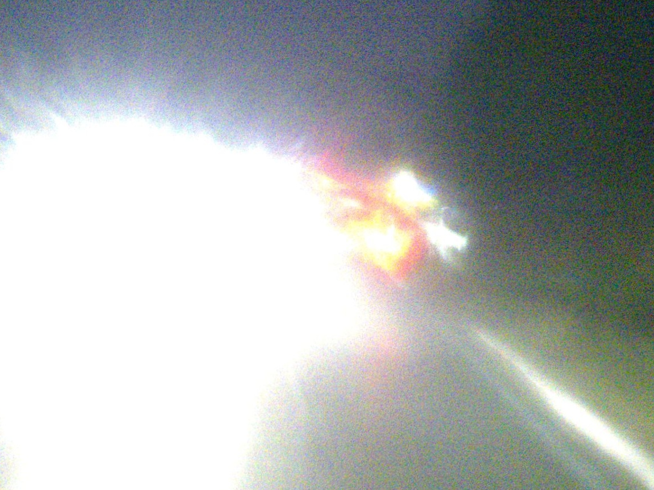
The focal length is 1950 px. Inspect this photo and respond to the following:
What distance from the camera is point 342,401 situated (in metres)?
14.2

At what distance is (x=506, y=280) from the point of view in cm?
2858

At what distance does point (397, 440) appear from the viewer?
1184 centimetres

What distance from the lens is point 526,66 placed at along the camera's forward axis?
35022 mm

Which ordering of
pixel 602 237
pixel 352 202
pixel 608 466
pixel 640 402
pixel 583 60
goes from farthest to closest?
pixel 602 237 → pixel 583 60 → pixel 352 202 → pixel 640 402 → pixel 608 466

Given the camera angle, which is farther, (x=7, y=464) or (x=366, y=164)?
(x=366, y=164)

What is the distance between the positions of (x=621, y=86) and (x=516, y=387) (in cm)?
1455

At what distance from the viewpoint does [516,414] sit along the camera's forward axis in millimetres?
13838

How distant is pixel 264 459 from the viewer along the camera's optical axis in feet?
36.6

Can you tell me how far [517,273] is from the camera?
2963cm

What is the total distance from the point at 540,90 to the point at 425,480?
966 inches

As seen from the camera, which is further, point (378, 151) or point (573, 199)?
point (573, 199)

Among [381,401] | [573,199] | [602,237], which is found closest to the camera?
[381,401]

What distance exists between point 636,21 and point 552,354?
13864 millimetres

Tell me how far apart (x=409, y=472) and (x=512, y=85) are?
1080 inches

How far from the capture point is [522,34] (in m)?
37.8

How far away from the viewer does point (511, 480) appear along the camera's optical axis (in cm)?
1032

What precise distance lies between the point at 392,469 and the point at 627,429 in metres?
1.76

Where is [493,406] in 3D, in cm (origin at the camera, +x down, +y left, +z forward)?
(116, -120, 1399)

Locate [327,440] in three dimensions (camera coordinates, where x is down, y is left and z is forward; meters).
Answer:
(1.18, 0.00, 11.79)

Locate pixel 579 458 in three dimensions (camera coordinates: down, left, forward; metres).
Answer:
(1.23, -1.46, 11.24)

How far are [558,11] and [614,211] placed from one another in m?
6.30

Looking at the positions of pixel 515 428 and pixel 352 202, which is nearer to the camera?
pixel 515 428
